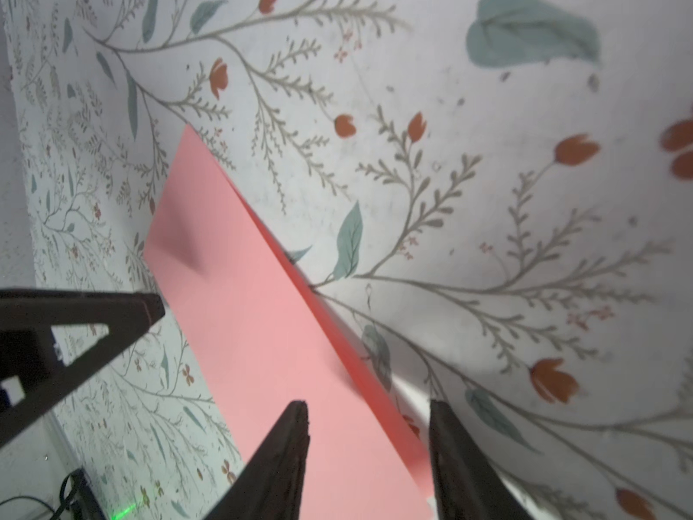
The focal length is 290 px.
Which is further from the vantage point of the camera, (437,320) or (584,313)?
(437,320)

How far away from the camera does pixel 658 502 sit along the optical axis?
0.064m

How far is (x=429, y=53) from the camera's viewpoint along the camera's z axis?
0.267 ft

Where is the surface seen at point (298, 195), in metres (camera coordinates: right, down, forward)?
(-0.019, -0.025, 0.121)

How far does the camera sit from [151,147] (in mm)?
192

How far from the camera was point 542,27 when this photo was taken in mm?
65

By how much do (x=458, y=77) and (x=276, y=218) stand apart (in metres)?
0.087

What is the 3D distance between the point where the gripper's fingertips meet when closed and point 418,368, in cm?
2.3

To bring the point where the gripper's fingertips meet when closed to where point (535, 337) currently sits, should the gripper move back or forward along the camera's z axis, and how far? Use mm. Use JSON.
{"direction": "back", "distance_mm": 20}

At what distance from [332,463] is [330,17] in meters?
0.161

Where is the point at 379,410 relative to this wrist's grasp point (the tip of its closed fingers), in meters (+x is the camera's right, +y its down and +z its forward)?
(0.006, 0.004, 0.013)

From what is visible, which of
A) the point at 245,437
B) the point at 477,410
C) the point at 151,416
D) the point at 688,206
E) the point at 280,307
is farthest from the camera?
the point at 151,416

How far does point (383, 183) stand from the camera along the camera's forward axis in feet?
0.316

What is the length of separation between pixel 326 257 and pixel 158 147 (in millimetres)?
143

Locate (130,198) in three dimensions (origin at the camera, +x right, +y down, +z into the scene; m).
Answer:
(-0.154, -0.042, 0.222)

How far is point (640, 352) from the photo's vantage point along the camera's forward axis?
6.2 cm

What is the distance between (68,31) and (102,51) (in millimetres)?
73

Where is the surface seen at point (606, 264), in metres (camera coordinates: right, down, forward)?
(0.061, 0.001, 0.064)

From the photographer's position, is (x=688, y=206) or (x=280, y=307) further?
(x=280, y=307)

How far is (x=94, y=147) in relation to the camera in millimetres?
251

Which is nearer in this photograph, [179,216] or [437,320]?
[437,320]

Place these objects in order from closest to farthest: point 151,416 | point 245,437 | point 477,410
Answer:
1. point 477,410
2. point 245,437
3. point 151,416

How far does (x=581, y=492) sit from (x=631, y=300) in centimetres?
5.1

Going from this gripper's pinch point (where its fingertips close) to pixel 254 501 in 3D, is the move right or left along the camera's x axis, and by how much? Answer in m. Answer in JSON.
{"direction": "left", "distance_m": 0.025}

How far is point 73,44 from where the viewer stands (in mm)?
247

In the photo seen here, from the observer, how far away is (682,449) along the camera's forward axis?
0.060 metres

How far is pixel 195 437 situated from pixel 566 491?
0.219 metres
